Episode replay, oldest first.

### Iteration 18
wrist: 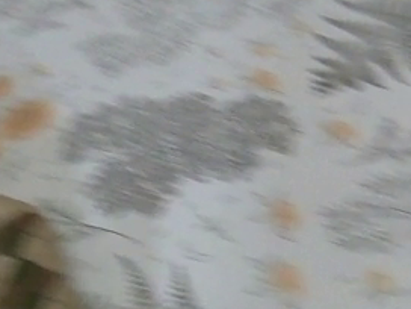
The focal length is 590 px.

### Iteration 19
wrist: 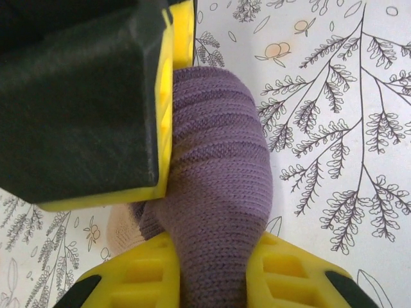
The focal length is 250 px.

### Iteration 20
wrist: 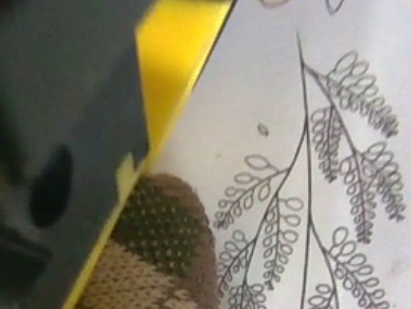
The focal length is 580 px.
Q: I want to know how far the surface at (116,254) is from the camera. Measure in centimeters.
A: 9.5
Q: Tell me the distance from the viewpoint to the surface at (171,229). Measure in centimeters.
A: 9.9
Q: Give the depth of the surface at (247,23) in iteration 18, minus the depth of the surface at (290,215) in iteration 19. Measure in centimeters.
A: 28.1
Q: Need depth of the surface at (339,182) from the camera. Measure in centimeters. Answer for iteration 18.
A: 29.8
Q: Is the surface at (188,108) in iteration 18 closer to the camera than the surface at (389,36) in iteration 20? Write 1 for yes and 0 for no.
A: 0
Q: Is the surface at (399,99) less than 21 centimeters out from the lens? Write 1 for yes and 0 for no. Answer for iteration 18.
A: 0
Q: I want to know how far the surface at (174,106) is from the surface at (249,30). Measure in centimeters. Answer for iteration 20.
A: 4.5
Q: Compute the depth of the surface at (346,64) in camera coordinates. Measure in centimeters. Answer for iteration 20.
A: 12.2
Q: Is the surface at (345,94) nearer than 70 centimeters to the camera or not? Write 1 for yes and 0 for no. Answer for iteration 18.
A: 1
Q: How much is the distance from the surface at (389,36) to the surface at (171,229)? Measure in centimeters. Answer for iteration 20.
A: 5.7
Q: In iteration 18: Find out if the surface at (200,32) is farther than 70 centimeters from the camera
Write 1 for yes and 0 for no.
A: 0
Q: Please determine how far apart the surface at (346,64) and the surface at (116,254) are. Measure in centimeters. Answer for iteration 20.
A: 5.9
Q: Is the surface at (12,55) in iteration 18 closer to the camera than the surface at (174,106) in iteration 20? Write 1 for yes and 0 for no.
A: 0
